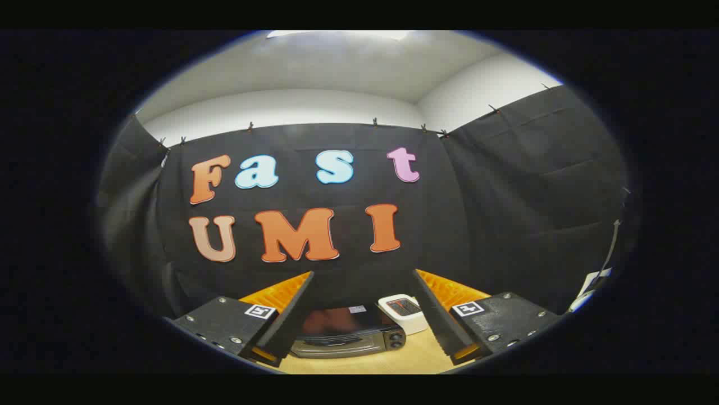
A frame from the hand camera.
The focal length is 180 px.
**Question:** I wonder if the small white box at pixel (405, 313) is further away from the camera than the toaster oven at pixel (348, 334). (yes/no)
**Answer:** yes

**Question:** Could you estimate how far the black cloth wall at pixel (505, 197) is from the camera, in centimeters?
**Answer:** ~95.4 cm

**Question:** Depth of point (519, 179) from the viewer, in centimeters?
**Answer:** ~86.1 cm

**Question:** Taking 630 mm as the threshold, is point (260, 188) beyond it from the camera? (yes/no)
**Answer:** yes

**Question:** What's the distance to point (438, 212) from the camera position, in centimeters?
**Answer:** ~118.7 cm

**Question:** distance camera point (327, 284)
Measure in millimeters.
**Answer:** ~903 mm

